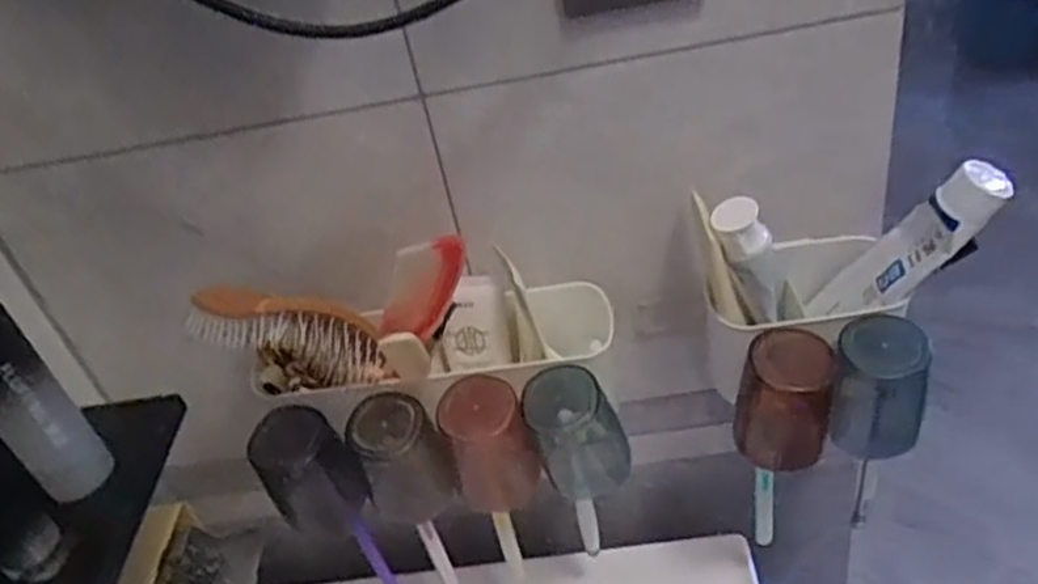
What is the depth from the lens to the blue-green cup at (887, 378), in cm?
54.5
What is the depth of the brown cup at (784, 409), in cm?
54.5
